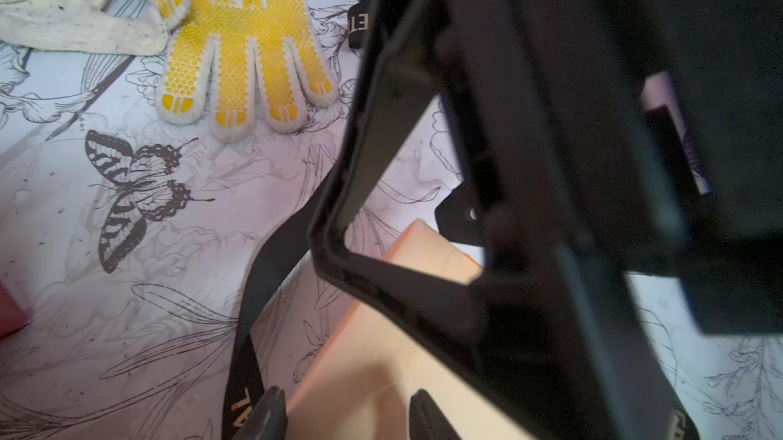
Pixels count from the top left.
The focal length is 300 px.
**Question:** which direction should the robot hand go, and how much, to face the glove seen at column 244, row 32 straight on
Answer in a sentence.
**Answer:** Correction is 8.0 cm to the left and 11.8 cm up.

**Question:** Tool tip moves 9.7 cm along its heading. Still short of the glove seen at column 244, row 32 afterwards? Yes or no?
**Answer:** yes

